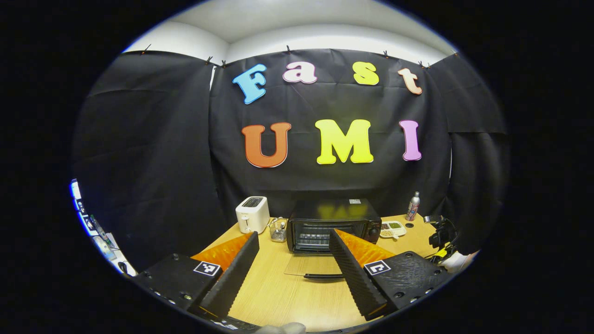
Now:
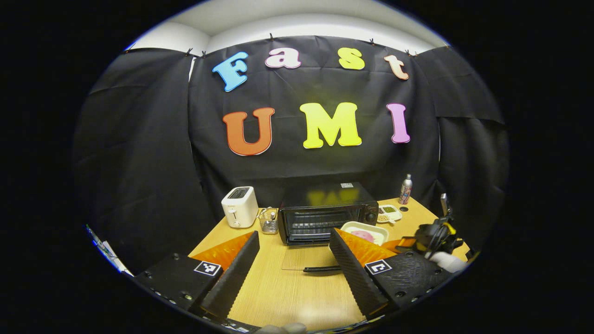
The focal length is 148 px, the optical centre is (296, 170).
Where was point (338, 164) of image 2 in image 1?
[349, 181]
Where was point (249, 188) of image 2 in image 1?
[263, 198]
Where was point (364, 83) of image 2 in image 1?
[378, 99]
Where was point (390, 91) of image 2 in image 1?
[403, 107]
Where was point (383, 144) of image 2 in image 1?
[394, 161]
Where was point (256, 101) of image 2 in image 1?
[273, 115]
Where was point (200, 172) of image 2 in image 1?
[216, 179]
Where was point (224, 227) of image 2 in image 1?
[235, 232]
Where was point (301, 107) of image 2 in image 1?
[317, 124]
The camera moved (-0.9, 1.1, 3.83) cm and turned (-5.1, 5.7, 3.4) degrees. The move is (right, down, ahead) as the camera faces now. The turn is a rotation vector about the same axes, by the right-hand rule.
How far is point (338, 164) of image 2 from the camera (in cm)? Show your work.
In image 1: (349, 181)
Lens distortion: small
Corrected for the turn = (349, 181) rotated by (5.1, -5.7, -3.4) degrees = (333, 165)
Disparity in x = 333 − 338 = -5 px, too small to triangulate
Depth ≈ 77.7 cm
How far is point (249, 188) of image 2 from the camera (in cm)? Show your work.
In image 1: (263, 198)
Lens distortion: small
Corrected for the turn = (263, 198) rotated by (5.1, -5.7, -3.4) degrees = (249, 187)
Disparity in y = 187 − 188 = -1 px, too small to triangulate
Depth ≈ 70.3 cm
